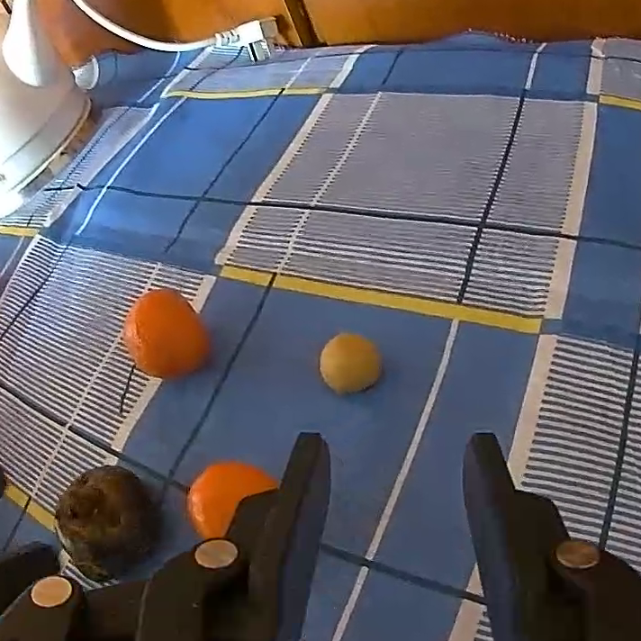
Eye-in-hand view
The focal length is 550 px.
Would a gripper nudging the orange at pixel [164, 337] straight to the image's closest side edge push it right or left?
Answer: left
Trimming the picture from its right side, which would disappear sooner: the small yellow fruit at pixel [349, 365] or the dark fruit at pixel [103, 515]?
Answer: the small yellow fruit
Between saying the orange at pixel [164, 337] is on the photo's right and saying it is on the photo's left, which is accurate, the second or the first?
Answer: the second
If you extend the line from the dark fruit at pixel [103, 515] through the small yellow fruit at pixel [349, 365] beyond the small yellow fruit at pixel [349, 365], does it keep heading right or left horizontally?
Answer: right
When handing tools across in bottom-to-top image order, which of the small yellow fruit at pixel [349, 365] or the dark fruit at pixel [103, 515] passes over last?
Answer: the small yellow fruit
